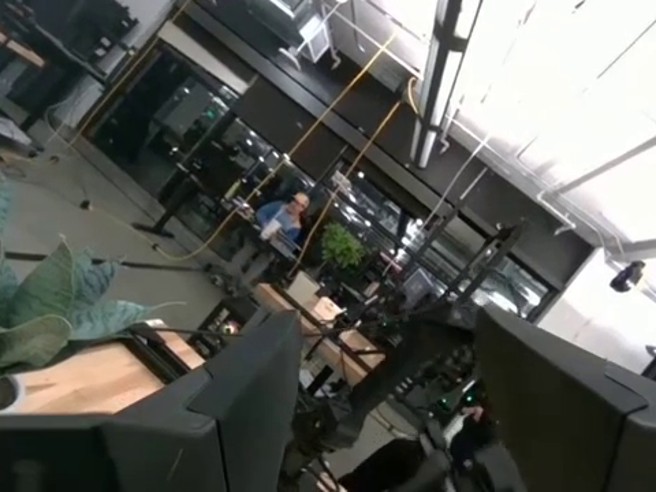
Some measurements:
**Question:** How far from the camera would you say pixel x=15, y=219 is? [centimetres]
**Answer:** 283.5 centimetres

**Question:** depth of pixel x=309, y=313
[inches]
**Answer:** 88.8 inches

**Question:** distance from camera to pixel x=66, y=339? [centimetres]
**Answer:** 36.1 centimetres

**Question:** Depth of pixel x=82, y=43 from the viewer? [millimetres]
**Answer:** 4054 millimetres

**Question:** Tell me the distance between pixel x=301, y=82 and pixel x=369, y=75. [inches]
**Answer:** 29.7 inches

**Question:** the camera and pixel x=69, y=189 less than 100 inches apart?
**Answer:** no

